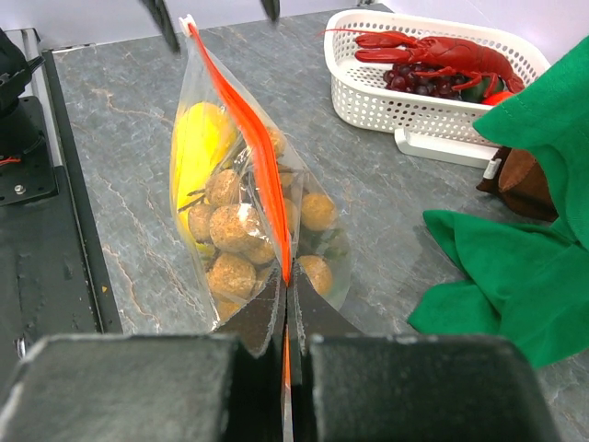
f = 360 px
1. In a straight line, how far is the bag @ [250, 207] from the fingertips?
1.8 inches.
2. If you want to line up with the soft green cloth @ [525, 294], is it a left or a right move?
Right, that's it.
3. What depth does the camera see the soft green cloth @ [525, 294] at?
Looks like 12.6 inches.
